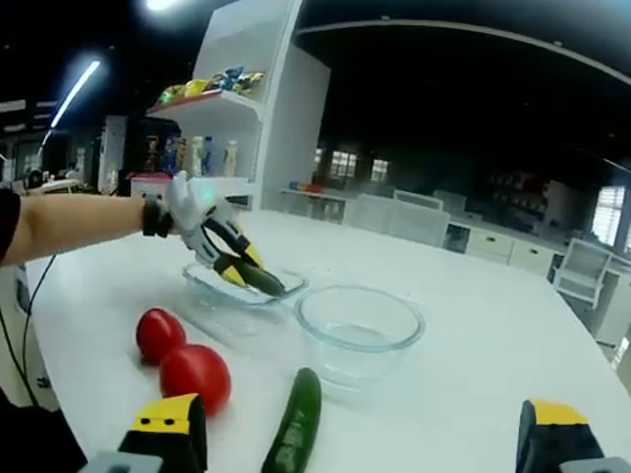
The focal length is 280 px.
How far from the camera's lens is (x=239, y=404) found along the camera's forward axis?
0.249 m

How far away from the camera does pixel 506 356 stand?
0.351 m

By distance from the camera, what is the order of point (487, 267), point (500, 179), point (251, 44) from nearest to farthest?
1. point (487, 267)
2. point (251, 44)
3. point (500, 179)

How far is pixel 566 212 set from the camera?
2.721 m

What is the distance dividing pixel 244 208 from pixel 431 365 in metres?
1.253

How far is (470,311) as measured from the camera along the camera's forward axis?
520mm

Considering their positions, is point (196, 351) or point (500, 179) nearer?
point (196, 351)

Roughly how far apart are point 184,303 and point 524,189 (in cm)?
398.2

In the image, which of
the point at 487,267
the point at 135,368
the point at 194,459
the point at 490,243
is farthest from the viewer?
the point at 490,243

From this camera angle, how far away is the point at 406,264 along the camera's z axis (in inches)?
31.60

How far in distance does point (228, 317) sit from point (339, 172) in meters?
3.763

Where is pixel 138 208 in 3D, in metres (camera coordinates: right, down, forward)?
(-0.299, -0.054, 0.402)

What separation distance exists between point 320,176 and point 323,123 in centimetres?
82.1

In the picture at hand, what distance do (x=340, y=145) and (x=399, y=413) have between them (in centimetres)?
398.6

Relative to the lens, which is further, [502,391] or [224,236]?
[224,236]

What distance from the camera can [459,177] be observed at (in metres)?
3.314

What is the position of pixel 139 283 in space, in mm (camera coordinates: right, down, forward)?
(-365, 82, 489)

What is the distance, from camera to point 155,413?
8.0cm

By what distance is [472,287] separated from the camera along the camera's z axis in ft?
2.188

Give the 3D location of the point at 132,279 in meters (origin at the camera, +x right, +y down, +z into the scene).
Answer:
(-0.392, 0.076, 0.501)

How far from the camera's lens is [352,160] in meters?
3.889

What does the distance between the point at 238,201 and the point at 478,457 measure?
1.501 metres

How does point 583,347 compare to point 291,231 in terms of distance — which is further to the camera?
point 291,231
